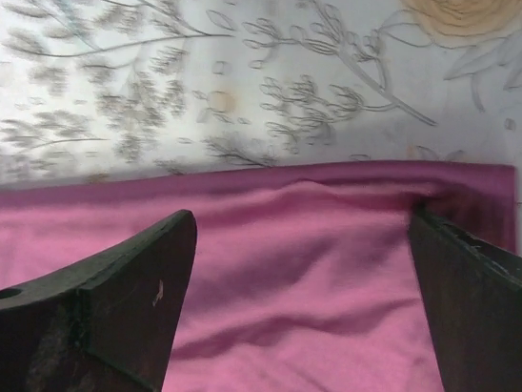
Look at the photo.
Input: In a straight line, how far is the cloth @ (302, 318) from the fingertips? Give it in centimetres. Digits only.
Output: 6.4
